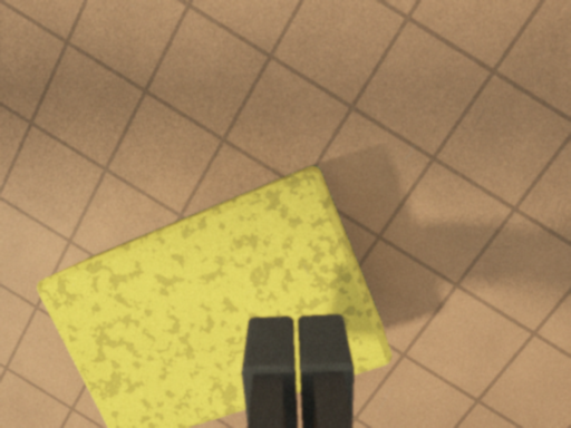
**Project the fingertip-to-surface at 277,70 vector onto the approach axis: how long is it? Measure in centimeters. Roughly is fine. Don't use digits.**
Seven centimetres

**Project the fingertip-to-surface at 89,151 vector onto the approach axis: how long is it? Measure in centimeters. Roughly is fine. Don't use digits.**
Seven centimetres

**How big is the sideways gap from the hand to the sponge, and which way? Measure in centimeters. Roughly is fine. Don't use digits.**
Left by three centimetres

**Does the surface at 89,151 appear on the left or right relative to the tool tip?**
Left

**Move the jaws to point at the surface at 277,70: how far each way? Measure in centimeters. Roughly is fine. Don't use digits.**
Left by one centimetre, up by six centimetres

